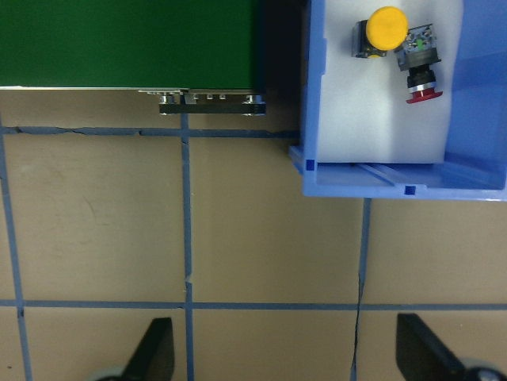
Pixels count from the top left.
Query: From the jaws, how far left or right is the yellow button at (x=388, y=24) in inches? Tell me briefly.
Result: Approximately 4.4 inches right.
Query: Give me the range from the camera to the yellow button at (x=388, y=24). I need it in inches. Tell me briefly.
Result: It's roughly 13.4 inches from the lens.
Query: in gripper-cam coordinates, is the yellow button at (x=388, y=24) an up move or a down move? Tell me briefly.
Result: It's up.
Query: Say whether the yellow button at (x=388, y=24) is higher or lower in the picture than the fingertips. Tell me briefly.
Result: In the picture, the yellow button at (x=388, y=24) appears higher than the fingertips.
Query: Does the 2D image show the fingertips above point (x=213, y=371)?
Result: Yes.
